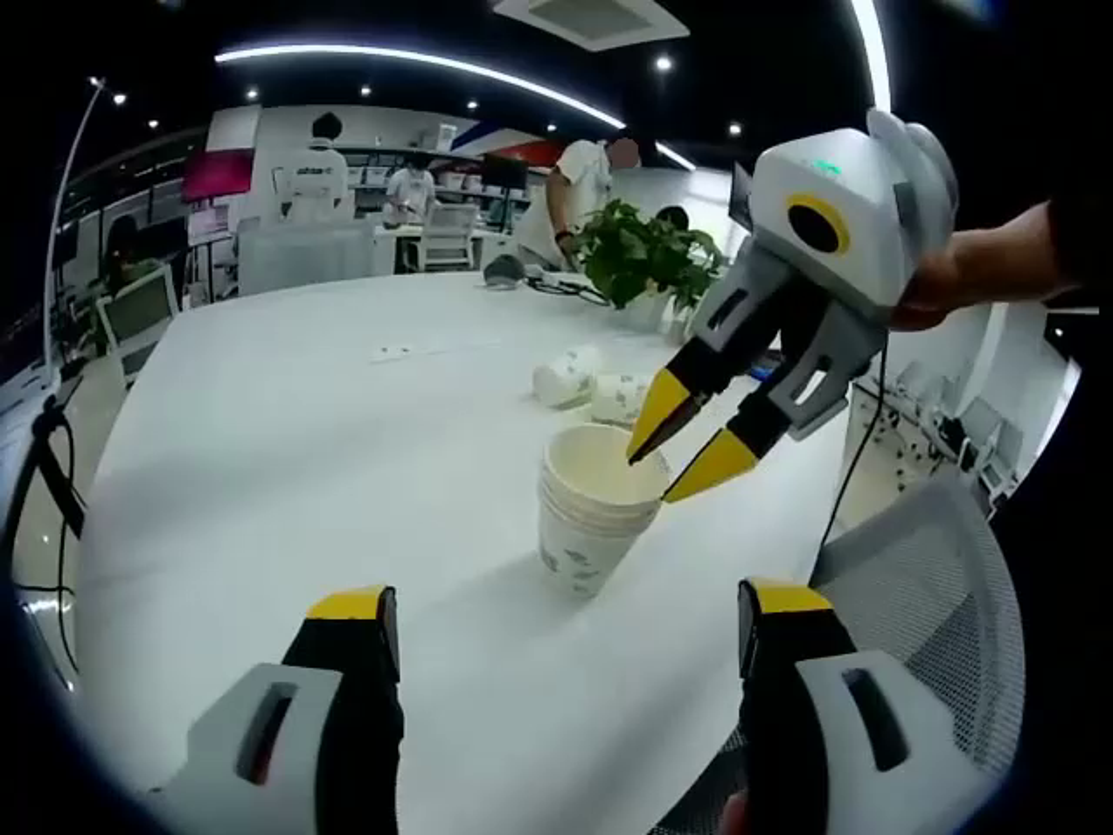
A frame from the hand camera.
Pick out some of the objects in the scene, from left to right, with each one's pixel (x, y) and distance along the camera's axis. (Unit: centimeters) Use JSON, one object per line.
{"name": "gray mesh chair", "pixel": [444, 242], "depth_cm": 268.3}
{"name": "black computer monitor", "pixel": [506, 173], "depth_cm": 336.0}
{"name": "white paper cup", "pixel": [566, 380], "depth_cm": 45.0}
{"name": "white paper cup", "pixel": [593, 505], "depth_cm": 18.3}
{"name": "white paper cup", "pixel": [618, 399], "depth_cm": 43.5}
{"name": "green potted plant", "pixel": [628, 256], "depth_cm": 72.9}
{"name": "black computer monitor", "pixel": [741, 181], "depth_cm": 166.2}

